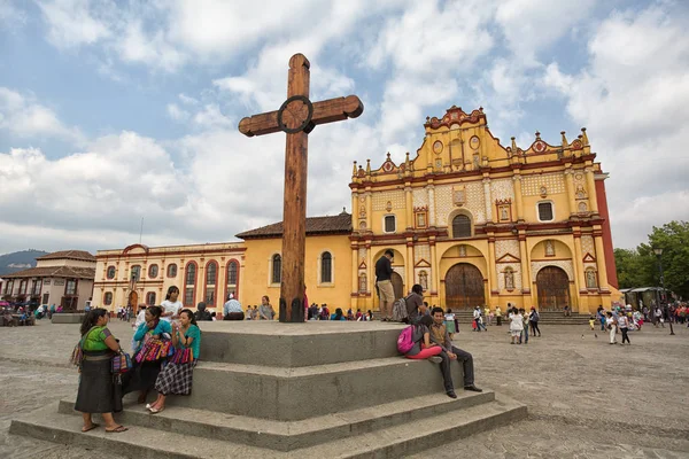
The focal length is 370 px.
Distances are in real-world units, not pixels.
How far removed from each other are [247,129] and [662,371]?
967 centimetres

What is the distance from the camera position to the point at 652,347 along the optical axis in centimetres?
1199

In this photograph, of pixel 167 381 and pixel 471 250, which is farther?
pixel 471 250

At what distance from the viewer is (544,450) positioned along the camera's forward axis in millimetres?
3549

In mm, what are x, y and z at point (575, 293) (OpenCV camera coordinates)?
(13894, 3827, 22109)

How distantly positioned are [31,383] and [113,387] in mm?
4292

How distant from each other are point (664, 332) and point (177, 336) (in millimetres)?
22647

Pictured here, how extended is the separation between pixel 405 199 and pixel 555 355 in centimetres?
1759

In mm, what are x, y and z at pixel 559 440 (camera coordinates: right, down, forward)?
(2235, 2187, 3822)

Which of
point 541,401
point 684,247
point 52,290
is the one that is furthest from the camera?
point 52,290

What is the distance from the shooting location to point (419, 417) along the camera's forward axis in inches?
156

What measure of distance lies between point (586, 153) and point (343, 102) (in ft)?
77.2

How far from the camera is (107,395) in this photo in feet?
12.1

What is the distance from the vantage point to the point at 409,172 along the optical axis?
88.3ft

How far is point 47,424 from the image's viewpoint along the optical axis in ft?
12.6

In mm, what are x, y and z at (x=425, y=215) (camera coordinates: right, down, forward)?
(5723, -1015, 26031)

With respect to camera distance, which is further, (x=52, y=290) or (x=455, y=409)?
(x=52, y=290)

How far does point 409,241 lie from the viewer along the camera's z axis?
25750 mm

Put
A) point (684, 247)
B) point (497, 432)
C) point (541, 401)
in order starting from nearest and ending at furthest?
point (497, 432) < point (541, 401) < point (684, 247)

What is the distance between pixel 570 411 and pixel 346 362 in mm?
3103

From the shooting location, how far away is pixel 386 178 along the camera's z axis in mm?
27750

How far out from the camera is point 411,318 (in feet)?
18.2

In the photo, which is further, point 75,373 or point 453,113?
point 453,113
